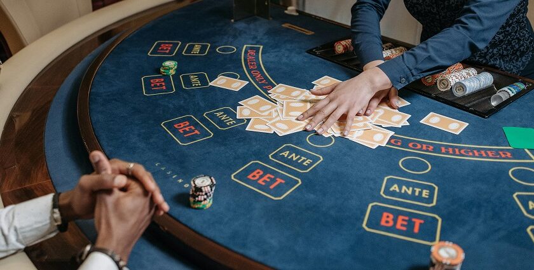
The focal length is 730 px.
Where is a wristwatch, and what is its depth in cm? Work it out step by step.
Pixel: (58, 215)
Opposite edges: (54, 194), (62, 232)
Apparent size = √((62 − 54)² + (232 − 194)²) = 39 px
True size ≈ 6.2 cm
Depth = focal length × true size / apparent size = 730 × 6.2 / 39 = 116.1 cm
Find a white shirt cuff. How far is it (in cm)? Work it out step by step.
Pixel: (35, 220)
Opposite edges: (28, 245), (42, 196)
Apparent size = √((42 − 28)² + (245 − 196)²) = 51 px
True size ≈ 8.1 cm
Depth = focal length × true size / apparent size = 730 × 8.1 / 51 = 115.9 cm
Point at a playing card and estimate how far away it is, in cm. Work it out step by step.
Pixel: (444, 123)
Opposite edges: (423, 118), (465, 128)
Apparent size = √((465 − 423)² + (128 − 118)²) = 43 px
True size ≈ 8.3 cm
Depth = focal length × true size / apparent size = 730 × 8.3 / 43 = 140.9 cm
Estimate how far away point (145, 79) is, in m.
1.607
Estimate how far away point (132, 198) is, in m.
1.129
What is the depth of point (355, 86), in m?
1.447
